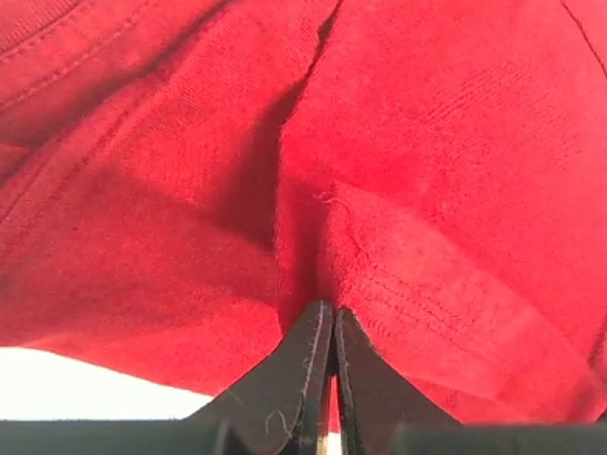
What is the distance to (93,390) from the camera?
186 mm

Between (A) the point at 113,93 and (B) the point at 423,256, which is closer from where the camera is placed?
(A) the point at 113,93

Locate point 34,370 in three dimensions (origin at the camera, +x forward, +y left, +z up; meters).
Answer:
(0.174, 0.076, -0.041)

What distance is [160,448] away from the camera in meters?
0.033

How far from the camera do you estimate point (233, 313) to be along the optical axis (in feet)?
0.606

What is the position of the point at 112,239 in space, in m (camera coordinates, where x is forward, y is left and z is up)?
(0.157, 0.048, -0.003)

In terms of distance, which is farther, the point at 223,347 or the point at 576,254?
the point at 576,254

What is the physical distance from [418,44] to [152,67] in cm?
7.3

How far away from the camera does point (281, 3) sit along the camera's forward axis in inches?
5.71

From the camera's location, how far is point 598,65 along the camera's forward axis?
0.665 feet

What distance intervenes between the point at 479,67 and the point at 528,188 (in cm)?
5.8

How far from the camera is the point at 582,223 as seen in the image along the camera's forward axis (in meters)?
0.245

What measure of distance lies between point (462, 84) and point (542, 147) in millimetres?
49

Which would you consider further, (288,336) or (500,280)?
(500,280)

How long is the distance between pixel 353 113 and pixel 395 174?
25 millimetres

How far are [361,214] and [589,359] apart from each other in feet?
0.665

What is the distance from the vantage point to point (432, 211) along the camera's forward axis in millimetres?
199

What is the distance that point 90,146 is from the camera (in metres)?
0.138

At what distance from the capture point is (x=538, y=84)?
19.4 cm

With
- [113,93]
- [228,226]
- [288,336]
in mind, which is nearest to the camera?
[288,336]

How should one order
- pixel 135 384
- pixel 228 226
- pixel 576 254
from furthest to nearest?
pixel 576 254
pixel 135 384
pixel 228 226

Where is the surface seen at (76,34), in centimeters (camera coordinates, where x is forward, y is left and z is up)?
(13.4, 4.9, 4.2)
